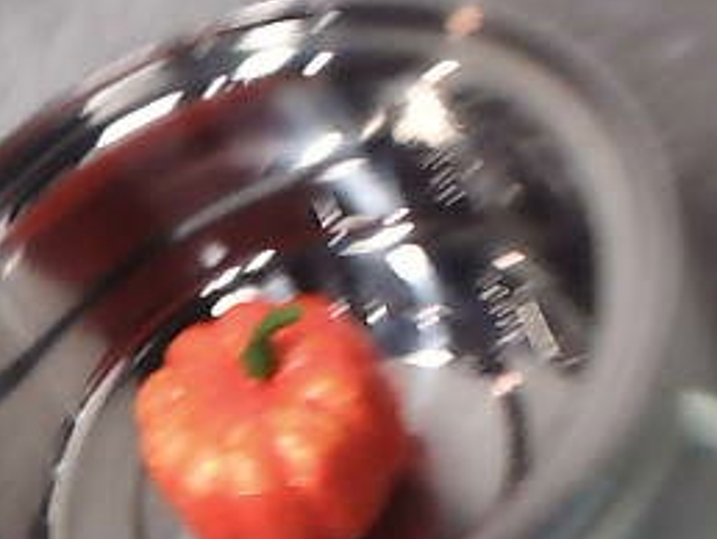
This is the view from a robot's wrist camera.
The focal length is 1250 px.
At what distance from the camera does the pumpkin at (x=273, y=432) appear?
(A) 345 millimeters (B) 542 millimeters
(A) 345 millimeters
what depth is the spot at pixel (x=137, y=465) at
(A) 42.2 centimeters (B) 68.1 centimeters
(A) 42.2 centimeters
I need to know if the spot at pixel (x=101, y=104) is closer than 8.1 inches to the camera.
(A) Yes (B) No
(B) No
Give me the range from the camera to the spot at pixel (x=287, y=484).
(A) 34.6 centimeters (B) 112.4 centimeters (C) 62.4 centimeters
(A) 34.6 centimeters
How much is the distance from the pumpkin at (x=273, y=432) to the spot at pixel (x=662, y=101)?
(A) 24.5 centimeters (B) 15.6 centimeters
(A) 24.5 centimeters
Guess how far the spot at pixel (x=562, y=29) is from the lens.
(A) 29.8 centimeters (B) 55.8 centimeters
(B) 55.8 centimeters
